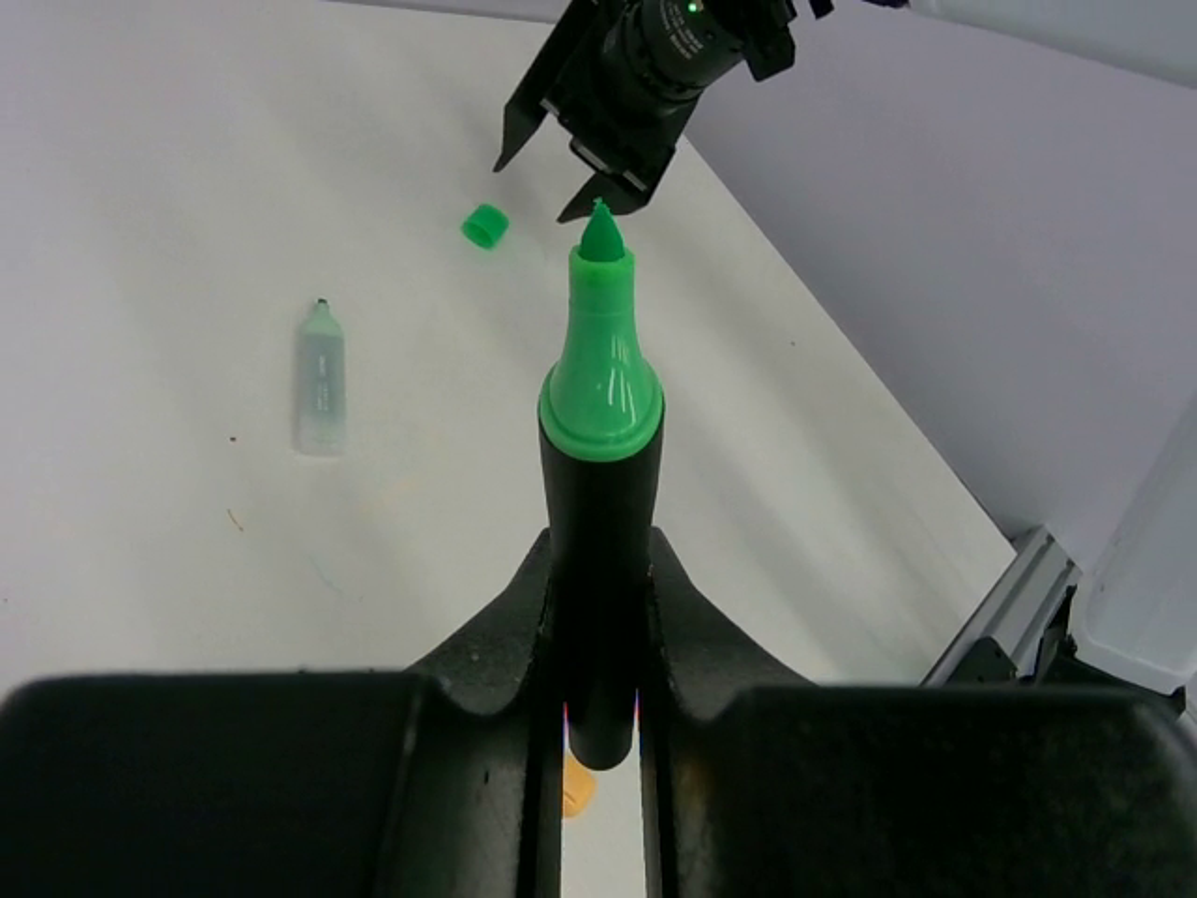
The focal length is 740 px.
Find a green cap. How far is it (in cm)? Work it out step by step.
Position in the image: (601, 393)
Edge pixels: (589, 459), (632, 256)
Apparent span = sqrt((632 - 589)**2 + (459 - 256)**2) = 208 px
Actual span ~ 2.5 cm
Depth = focal length * actual span / apparent span = 740 * 2.5 / 208 = 8.9 cm
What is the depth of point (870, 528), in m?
0.587
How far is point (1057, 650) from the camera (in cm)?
41.9
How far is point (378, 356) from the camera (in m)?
0.436
